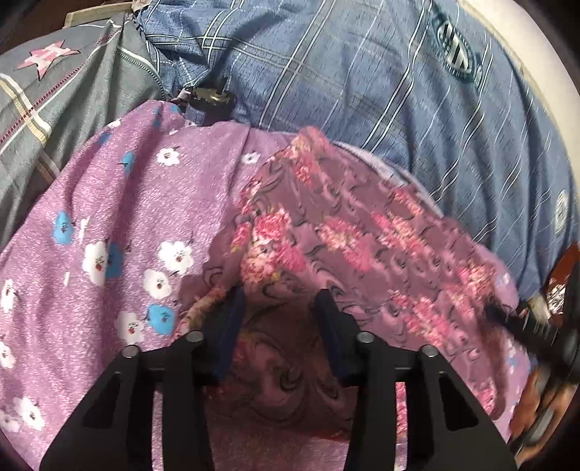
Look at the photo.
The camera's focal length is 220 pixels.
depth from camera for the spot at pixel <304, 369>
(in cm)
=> around 9.3cm
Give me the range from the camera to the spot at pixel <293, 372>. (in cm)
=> around 9.1cm
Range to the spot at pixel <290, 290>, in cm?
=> around 11.0cm
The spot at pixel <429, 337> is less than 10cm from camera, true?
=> no
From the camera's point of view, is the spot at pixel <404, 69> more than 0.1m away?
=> yes
